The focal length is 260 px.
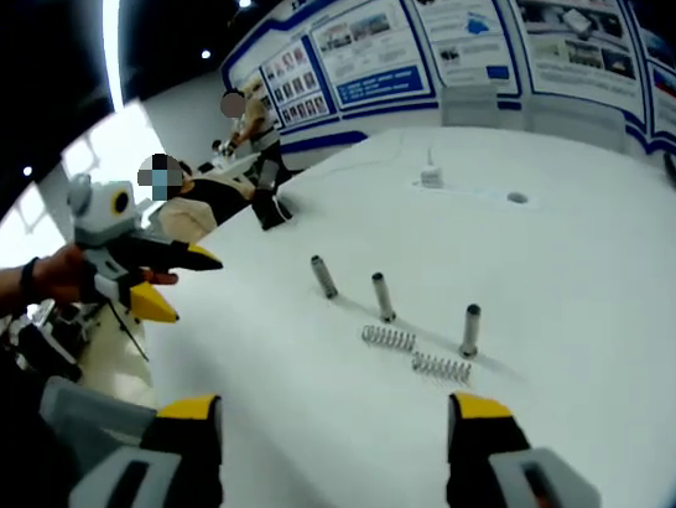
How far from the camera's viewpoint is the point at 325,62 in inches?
87.93

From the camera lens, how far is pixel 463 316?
0.229 metres

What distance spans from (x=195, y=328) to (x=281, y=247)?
209 millimetres

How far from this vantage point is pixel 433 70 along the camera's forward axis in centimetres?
161.9

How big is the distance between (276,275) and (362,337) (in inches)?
7.60

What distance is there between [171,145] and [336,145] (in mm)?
2706

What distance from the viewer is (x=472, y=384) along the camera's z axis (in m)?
0.171

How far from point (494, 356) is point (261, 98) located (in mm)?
4136

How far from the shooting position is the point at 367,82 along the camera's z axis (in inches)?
83.43

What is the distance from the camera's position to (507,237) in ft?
0.972

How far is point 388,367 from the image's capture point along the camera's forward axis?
0.699 ft

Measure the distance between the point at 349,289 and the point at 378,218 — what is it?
0.556ft

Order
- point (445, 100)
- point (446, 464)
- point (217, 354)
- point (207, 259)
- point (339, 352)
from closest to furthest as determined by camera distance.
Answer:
point (446, 464)
point (339, 352)
point (207, 259)
point (217, 354)
point (445, 100)

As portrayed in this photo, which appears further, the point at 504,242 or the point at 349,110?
the point at 349,110

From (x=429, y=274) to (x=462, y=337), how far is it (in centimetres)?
9.6

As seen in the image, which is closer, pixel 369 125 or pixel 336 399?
pixel 336 399

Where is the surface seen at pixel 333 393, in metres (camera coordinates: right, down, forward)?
(-0.004, 0.123, 0.208)

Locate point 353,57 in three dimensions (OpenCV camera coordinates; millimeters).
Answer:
(151, -1917, 1999)

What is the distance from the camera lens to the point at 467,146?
0.638 metres

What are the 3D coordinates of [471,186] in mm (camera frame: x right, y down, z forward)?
(250, -132, 435)

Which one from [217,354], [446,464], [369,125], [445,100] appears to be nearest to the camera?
[446,464]

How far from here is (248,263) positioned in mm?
456
